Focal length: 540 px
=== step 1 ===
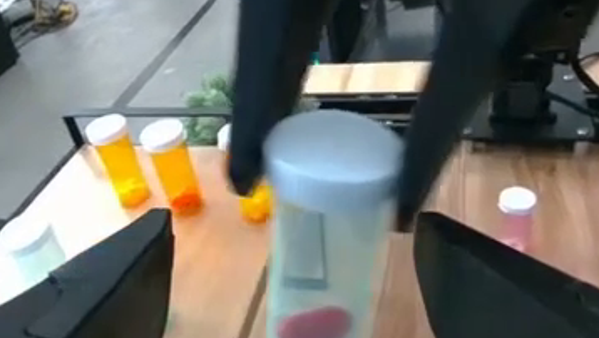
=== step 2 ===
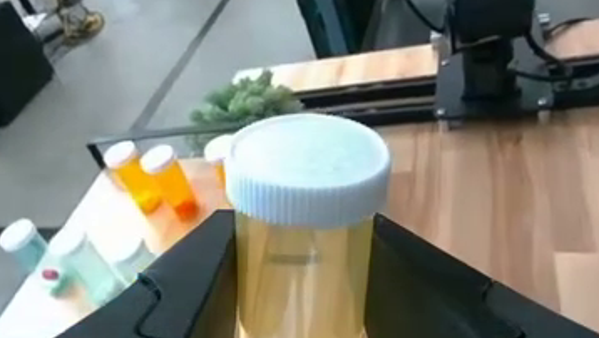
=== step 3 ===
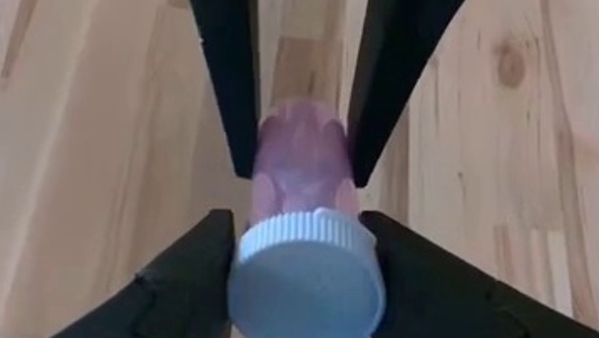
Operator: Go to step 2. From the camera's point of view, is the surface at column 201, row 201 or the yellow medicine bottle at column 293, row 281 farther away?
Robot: surface at column 201, row 201
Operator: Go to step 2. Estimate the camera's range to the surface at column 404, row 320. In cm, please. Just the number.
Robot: 8.4
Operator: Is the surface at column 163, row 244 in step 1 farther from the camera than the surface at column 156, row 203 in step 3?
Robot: no
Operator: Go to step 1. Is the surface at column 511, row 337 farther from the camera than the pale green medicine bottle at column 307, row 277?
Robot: no
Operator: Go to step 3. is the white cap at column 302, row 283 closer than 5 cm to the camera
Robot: no
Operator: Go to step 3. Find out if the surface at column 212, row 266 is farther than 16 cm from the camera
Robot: no
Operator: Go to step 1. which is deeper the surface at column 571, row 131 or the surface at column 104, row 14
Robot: surface at column 104, row 14
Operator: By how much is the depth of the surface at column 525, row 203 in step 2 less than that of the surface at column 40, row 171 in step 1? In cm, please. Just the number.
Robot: 168.0
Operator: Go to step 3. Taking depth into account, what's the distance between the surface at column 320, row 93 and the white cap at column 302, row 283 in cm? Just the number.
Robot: 27.4
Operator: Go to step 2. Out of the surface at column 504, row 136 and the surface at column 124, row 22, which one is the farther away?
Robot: surface at column 124, row 22
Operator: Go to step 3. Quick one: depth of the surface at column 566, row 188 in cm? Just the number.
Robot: 33.4
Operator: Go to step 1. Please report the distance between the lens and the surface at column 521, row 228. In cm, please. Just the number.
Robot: 45.0
